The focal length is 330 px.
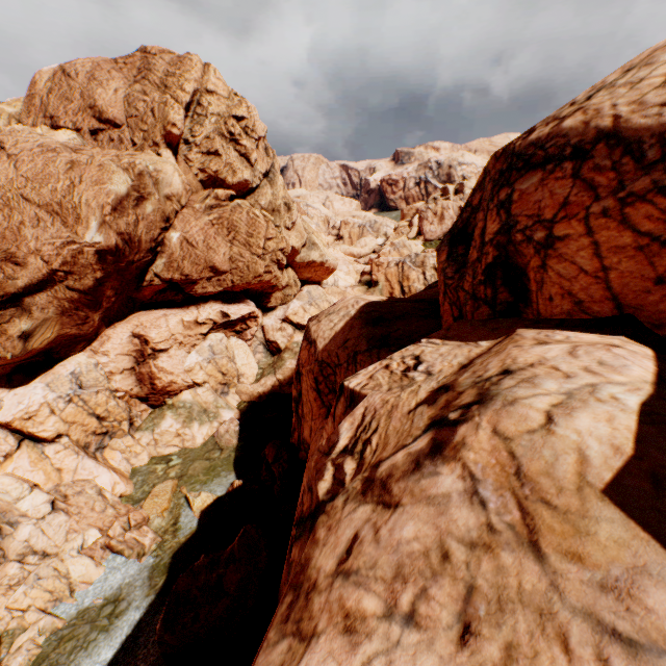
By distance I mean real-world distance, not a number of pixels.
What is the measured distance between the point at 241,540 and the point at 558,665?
1813 centimetres

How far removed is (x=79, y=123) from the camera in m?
30.2

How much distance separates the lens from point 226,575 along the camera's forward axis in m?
16.1

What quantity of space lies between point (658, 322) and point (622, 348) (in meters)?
1.79

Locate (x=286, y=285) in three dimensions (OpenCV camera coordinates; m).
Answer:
(-5.96, -6.10, 42.88)

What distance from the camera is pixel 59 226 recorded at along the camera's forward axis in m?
21.9

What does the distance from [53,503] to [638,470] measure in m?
29.3

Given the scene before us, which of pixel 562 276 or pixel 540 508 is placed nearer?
pixel 540 508

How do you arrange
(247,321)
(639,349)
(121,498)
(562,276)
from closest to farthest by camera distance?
1. (639,349)
2. (562,276)
3. (121,498)
4. (247,321)

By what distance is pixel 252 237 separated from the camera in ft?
112

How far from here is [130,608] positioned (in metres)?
17.5

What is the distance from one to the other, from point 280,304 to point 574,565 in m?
42.2

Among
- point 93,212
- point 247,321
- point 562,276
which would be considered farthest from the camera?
point 247,321

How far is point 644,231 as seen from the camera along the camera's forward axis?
264 inches

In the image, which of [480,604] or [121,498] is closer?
[480,604]

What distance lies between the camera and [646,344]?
263 inches

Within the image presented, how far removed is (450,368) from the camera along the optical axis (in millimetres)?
8516

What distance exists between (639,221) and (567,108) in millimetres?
4869

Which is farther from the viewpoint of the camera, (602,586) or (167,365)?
(167,365)

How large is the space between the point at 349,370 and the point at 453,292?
671 centimetres

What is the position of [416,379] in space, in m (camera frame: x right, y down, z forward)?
(2.17, 1.20, 8.61)

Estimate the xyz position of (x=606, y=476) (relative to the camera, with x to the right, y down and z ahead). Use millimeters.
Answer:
(3200, 1676, 3900)

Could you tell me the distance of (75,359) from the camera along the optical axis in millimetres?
27250
